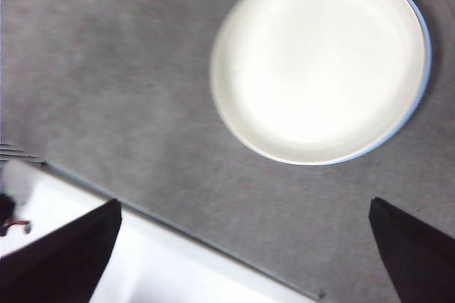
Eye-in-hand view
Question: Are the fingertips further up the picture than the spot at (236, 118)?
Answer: No

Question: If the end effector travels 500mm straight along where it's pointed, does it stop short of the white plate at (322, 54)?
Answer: No

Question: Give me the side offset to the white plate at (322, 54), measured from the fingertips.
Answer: 80mm to the right

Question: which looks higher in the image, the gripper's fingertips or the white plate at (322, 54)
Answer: The white plate at (322, 54)

